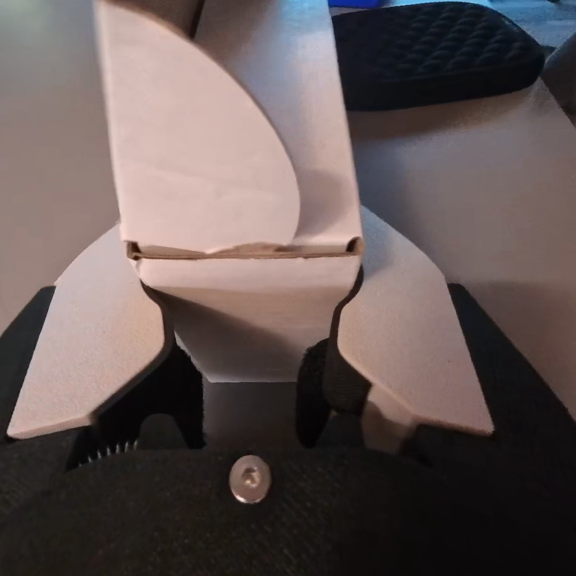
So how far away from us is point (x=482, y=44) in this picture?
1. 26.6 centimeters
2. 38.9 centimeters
1
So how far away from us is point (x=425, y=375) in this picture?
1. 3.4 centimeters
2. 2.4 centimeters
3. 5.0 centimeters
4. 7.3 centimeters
4
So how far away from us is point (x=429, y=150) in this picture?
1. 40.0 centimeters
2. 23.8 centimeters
2
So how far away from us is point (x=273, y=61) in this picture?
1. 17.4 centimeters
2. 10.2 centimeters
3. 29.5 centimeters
2
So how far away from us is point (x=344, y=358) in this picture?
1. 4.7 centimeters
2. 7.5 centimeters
2
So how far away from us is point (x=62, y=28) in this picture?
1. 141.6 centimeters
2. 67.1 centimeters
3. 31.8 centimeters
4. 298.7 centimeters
3
